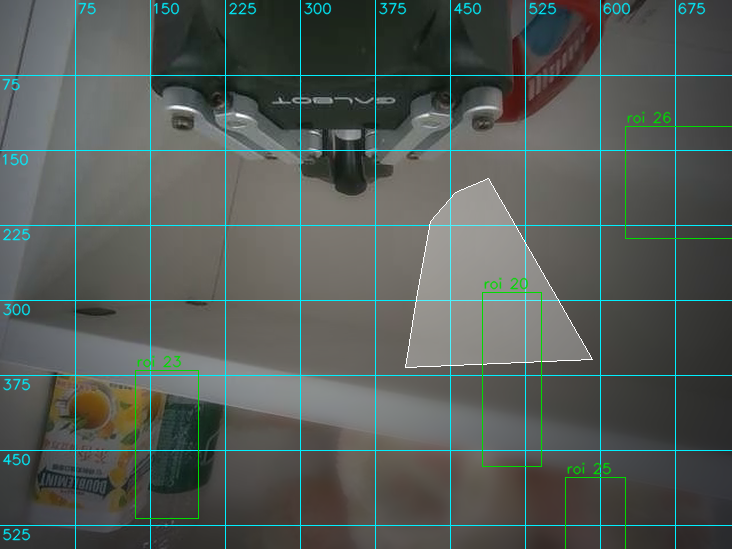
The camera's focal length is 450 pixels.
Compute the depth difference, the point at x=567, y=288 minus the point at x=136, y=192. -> Around 16.3 cm deeper.
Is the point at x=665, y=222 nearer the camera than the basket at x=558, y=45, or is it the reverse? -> The basket at x=558, y=45 is the nearer one.
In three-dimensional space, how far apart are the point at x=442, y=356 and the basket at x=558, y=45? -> I get 24.2 cm.
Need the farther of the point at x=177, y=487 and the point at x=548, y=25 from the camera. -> The farther one is the point at x=548, y=25.
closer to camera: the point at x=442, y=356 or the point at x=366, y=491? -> The nearer one is the point at x=366, y=491.
